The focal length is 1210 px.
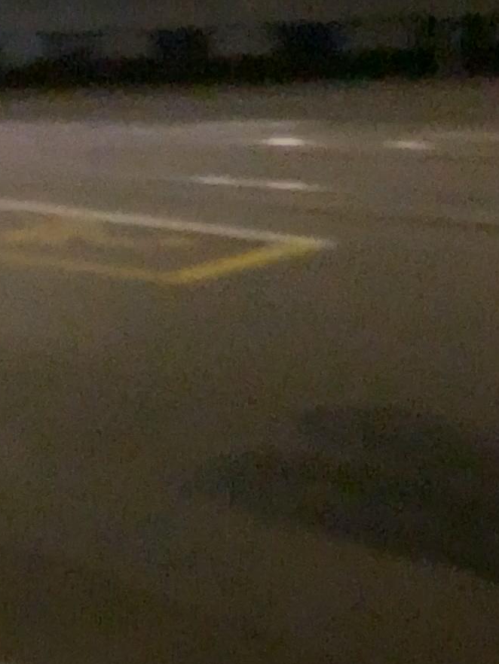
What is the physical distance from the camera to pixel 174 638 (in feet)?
11.2

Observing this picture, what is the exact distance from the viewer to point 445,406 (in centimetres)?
471

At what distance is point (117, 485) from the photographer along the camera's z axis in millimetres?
4498

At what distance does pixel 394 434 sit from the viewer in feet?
15.0

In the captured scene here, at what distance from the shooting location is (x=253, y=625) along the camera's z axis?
3.42 m

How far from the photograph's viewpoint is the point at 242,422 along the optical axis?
4797 millimetres
